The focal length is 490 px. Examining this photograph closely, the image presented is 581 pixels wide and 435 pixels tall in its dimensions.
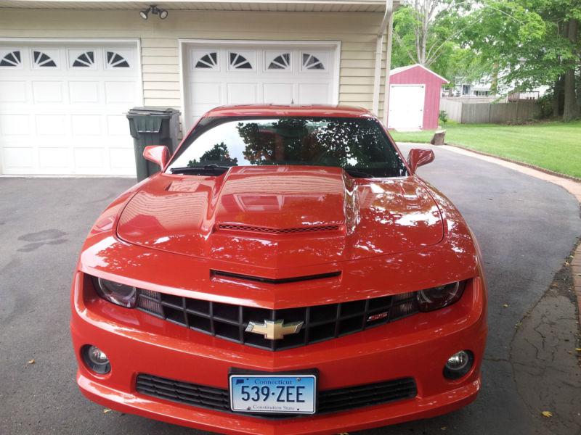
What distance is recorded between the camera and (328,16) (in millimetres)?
8703

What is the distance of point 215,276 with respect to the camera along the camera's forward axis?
6.79 feet

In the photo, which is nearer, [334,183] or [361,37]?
[334,183]

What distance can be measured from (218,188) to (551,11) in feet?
106

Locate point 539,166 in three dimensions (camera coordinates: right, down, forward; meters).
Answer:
(6.02, -1.24, 11.81)

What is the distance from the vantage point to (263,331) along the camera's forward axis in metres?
1.98

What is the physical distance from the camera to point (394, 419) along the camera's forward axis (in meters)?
2.05

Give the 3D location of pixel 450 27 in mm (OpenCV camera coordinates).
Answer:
(11502, -13693, 35031)

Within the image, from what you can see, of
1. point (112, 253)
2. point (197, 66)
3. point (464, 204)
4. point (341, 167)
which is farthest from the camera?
point (197, 66)

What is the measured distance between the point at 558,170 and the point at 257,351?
1122 cm

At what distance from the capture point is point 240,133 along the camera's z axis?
11.8 ft

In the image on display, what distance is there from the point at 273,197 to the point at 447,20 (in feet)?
122

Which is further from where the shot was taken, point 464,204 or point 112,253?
point 464,204

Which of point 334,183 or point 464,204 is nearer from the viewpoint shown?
point 334,183

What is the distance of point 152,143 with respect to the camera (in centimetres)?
845

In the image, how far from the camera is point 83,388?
221 centimetres

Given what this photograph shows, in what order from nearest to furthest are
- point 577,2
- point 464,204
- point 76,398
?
1. point 76,398
2. point 464,204
3. point 577,2

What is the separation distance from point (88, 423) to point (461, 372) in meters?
1.90

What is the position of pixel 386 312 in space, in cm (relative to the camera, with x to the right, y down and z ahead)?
(41, 41, 210)

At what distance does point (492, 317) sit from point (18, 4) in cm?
907

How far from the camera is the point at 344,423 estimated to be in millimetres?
2008

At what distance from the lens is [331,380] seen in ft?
6.47

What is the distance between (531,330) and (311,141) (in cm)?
216
